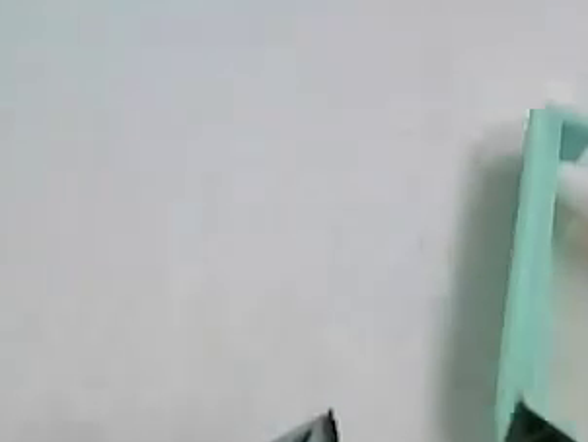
Measured from the camera, point (193, 108) is 31.4 centimetres away.
distance from point (18, 405) to point (98, 337) is roughly 2.7 centimetres
The camera depth at point (452, 201) is 27.5 centimetres.
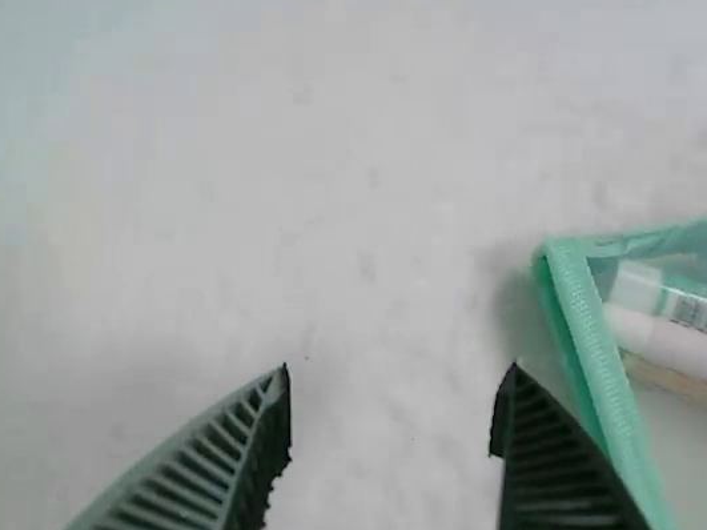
Measured from the camera, point (141, 68) is 24.7 centimetres away.
distance from point (19, 59) to point (141, 68) is roughly 5.5 centimetres
The camera depth at point (169, 87) is 24.2 centimetres.
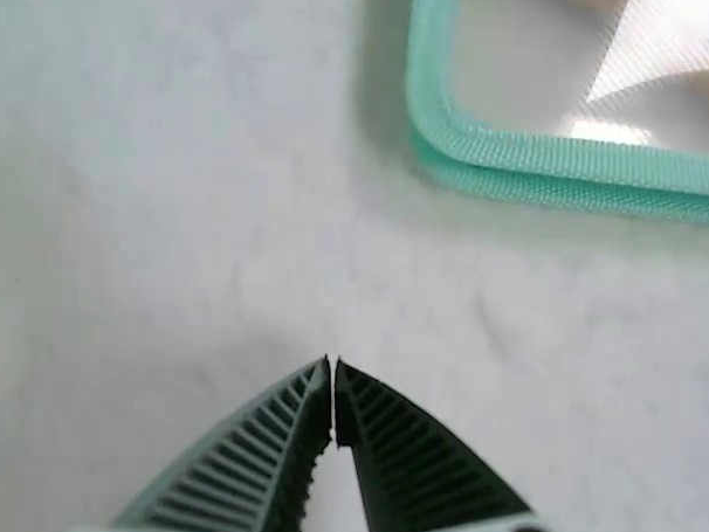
Measured from the camera, point (549, 295) is 17.1 centimetres away.
distance from point (417, 373) to point (549, 295) is roughly 5.0 centimetres
The camera depth at point (286, 145) is 18.0 centimetres.
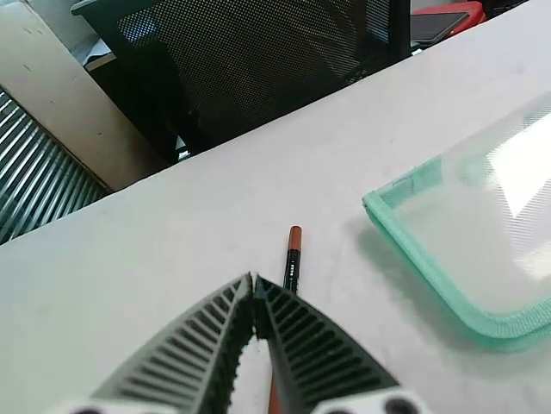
Measured from the camera, point (343, 65) is 68.7 centimetres away.
distance from point (77, 76) to point (141, 133) is roughly 28.4 centimetres
The camera depth at point (142, 304) is 31.5 centimetres.
